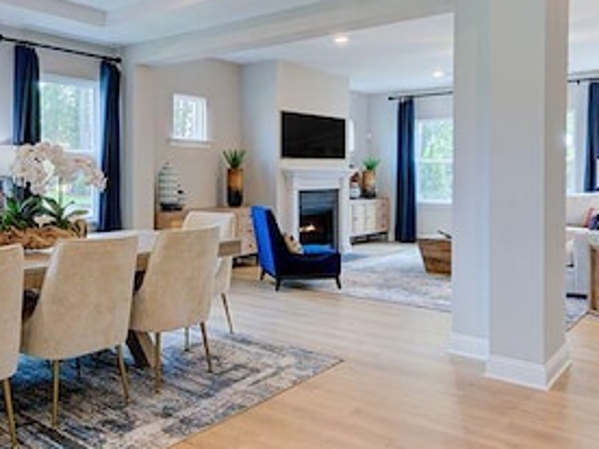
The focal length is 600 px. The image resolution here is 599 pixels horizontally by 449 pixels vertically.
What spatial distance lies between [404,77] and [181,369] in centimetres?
661

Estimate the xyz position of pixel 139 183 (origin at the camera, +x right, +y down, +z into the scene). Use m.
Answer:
(-1.68, -0.43, 6.08)

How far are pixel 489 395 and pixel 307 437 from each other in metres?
1.16

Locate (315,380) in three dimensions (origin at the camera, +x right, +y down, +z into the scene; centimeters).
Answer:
(7, 91, 363)

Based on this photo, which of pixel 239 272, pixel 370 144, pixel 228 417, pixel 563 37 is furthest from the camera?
pixel 370 144

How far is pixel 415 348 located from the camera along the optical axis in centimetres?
435

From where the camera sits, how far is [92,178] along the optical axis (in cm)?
325

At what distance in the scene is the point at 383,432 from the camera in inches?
117

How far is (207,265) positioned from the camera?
350 centimetres

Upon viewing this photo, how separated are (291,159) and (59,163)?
5.14 m

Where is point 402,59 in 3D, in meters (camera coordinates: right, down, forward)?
(1.24, -2.08, 7.72)

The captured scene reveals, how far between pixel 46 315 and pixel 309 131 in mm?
6129

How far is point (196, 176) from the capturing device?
24.4ft

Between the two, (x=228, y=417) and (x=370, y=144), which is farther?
(x=370, y=144)

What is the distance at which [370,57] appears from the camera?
7.56 meters

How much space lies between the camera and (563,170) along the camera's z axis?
3.81 meters

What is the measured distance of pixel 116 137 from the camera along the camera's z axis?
19.5 feet

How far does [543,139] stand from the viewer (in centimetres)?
349

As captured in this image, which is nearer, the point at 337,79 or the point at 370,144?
the point at 337,79

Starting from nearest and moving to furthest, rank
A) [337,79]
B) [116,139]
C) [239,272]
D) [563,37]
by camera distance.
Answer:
[563,37] → [116,139] → [239,272] → [337,79]

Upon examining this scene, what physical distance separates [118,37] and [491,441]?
464cm

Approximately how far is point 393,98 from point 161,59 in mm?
5780
